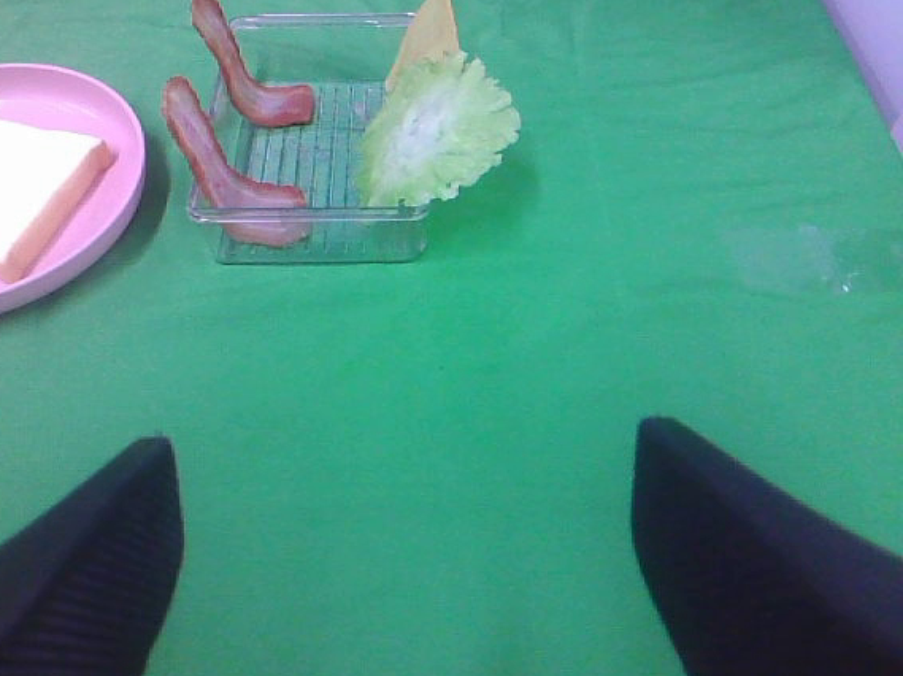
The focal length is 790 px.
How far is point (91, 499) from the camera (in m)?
0.096
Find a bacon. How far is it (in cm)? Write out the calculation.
Position in the image: (265, 105)
Opposite edges: (192, 19), (299, 123)
Size in pixels = √((299 − 192)² + (123 − 19)²) = 149 px
Physical size ≈ 9.5 cm
Depth = focal length × physical size ÷ size in pixels = 790 × 9.5 ÷ 149 = 50.4 cm
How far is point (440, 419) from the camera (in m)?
0.392
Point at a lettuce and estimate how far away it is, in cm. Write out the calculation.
Position in the image: (446, 121)
Opposite edges: (359, 190), (495, 81)
Size in pixels = √((495 − 359)² + (190 − 81)²) = 174 px
Physical size ≈ 10.1 cm
Depth = focal length × physical size ÷ size in pixels = 790 × 10.1 ÷ 174 = 45.9 cm
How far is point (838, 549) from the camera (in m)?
0.081
